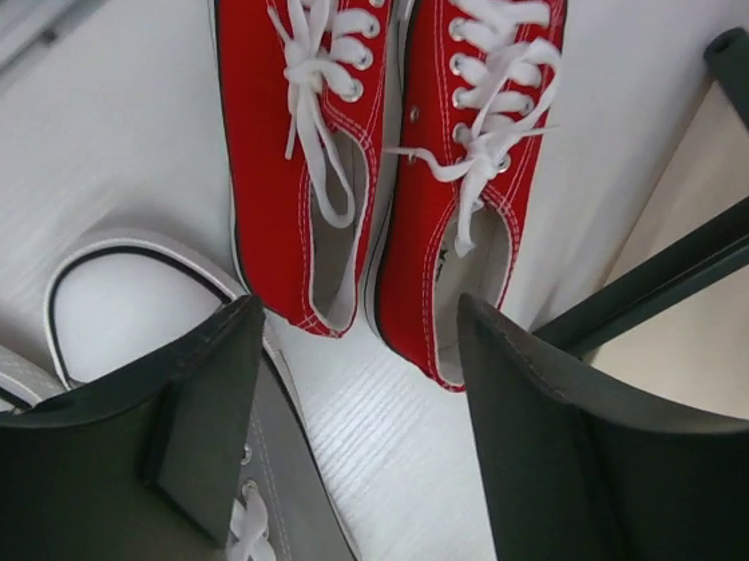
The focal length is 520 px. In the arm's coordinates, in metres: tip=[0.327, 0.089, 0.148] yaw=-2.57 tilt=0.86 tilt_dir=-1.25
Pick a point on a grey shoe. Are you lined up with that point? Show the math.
Grey shoe: at (131, 290)
Spot straight below the gripper: (315, 281)
Offset right in the picture ~ -0.074 m
Offset up in the picture ~ -0.004 m
Picture right, in the arm's axes = (cos(yaw), sin(yaw)) = (cos(-2.57), sin(-2.57)) = (-0.841, -0.541)
Picture up, in the arm's axes = (-sin(yaw), cos(yaw)) = (0.541, -0.841)
Move = offset right * picture right + offset up * picture up = -0.074 * (-0.841, -0.541) + (-0.004) * (0.541, -0.841) = (0.060, 0.043) m
Target = tip + move = (0.327, 0.089) + (0.060, 0.043) = (0.387, 0.132) m
Distance to move = sqrt(0.060**2 + 0.043**2) = 0.074 m
Lined up (within 0.02 m)? 0.074 >= 0.02, so no
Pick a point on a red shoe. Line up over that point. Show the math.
Red shoe: at (483, 3)
Spot straight below the gripper: (315, 281)
Offset right in the picture ~ 0.080 m
Offset up in the picture ~ 0.123 m
Picture right, in the arm's axes = (cos(yaw), sin(yaw)) = (cos(-2.57), sin(-2.57)) = (-0.841, -0.541)
Picture up, in the arm's axes = (-sin(yaw), cos(yaw)) = (0.541, -0.841)
Move = offset right * picture right + offset up * picture up = 0.080 * (-0.841, -0.541) + 0.123 * (0.541, -0.841) = (-0.001, -0.147) m
Target = tip + move = (0.327, 0.089) + (-0.001, -0.147) = (0.326, -0.058) m
Distance to move = sqrt((-0.001)**2 + (-0.147)**2) = 0.147 m
Lined up to begin with (within 0.02 m)? 0.147 >= 0.02, so no
